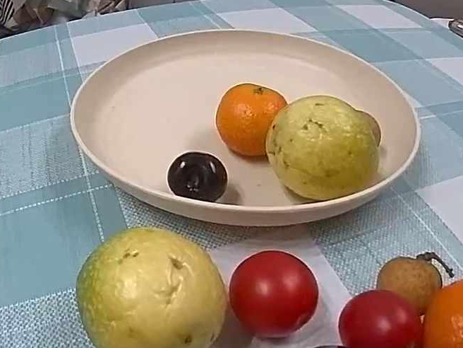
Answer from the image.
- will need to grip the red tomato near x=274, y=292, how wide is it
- About 3.0cm, judging by the image.
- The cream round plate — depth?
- About 26.7cm.
